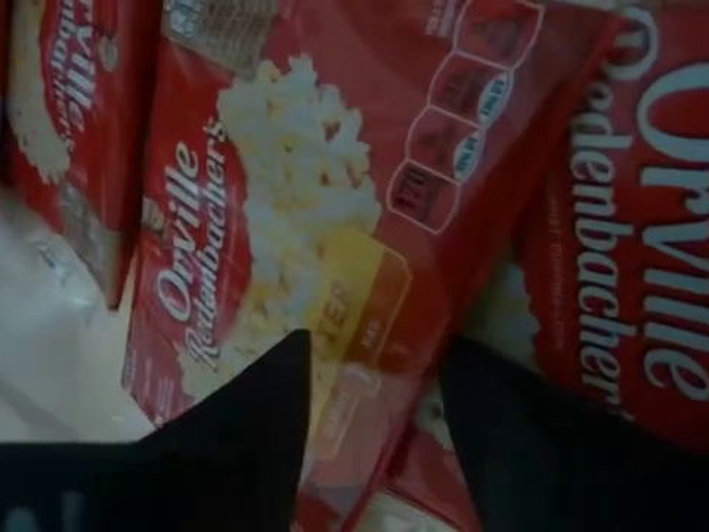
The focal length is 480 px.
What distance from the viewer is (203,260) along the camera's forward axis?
13.4 cm

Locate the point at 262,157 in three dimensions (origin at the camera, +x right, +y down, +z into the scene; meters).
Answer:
(-0.022, -0.026, 0.114)

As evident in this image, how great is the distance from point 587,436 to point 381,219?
0.06m

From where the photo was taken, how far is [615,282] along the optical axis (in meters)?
0.09

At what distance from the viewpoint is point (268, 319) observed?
123mm

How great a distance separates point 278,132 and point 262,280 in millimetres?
37

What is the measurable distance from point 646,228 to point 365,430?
71 mm

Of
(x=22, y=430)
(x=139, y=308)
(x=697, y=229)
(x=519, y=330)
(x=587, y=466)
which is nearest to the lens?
(x=587, y=466)

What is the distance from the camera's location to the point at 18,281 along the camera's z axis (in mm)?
239

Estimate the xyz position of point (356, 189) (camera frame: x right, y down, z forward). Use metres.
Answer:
(0.000, -0.016, 0.101)

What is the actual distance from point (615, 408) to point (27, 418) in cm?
30.3

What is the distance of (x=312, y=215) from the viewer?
0.359 ft

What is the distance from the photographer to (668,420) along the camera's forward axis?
8.9 centimetres

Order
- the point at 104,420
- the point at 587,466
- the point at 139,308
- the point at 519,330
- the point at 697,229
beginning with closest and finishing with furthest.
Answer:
the point at 587,466
the point at 697,229
the point at 519,330
the point at 139,308
the point at 104,420

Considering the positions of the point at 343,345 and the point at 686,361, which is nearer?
the point at 686,361

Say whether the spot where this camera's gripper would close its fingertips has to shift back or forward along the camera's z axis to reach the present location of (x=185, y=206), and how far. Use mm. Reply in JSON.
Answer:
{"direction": "forward", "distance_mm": 24}

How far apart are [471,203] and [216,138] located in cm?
6.8

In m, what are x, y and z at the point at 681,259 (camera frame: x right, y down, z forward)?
(0.056, -0.001, 0.083)

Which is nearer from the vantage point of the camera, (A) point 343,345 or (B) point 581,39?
(B) point 581,39

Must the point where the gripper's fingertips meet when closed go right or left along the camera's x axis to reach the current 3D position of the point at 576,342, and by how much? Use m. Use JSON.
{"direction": "right", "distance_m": 0.037}

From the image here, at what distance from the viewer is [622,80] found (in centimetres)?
8.2

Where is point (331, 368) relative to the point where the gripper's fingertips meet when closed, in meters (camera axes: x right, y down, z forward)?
(-0.012, 0.004, 0.002)

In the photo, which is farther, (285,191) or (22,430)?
(22,430)

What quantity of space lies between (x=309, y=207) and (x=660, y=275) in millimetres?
70

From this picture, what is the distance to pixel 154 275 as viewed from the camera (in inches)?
5.89

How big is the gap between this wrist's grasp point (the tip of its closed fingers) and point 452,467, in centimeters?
3.1

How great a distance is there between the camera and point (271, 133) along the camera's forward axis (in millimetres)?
112
